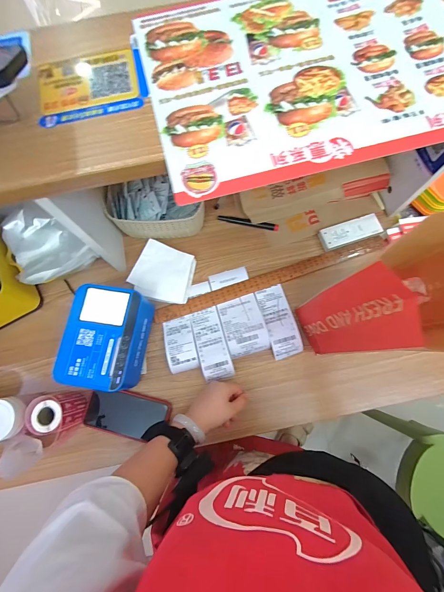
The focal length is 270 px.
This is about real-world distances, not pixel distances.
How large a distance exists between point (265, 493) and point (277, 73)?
461 millimetres

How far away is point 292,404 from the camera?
20.70 inches

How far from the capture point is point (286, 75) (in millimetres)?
318

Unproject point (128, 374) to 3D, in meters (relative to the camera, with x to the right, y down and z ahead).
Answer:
(-0.160, 0.135, 0.470)

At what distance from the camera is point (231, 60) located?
325mm

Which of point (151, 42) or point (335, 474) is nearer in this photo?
point (151, 42)

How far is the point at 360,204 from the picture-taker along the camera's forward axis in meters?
0.602

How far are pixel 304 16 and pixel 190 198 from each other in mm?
282

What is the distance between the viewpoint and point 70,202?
43.8 centimetres

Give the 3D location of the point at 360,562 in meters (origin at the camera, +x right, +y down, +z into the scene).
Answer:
(0.108, 0.208, 0.213)

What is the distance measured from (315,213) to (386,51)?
29.0 cm

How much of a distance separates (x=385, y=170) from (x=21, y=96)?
1.961 ft

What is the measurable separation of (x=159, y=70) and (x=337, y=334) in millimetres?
434

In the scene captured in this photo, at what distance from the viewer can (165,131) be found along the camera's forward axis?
0.305 meters

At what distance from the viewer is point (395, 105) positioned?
1.007ft

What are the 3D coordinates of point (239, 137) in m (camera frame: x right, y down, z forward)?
(0.020, -0.174, 0.301)

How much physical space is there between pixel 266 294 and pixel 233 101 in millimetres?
334

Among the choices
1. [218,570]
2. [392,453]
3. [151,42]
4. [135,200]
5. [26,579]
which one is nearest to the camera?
[218,570]

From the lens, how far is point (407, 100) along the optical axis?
0.308 metres

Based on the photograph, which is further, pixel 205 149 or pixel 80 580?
pixel 205 149

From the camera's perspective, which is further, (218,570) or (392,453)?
(392,453)

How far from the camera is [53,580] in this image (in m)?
0.210

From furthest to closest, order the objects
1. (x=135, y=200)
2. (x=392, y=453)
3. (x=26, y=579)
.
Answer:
(x=392, y=453) → (x=135, y=200) → (x=26, y=579)
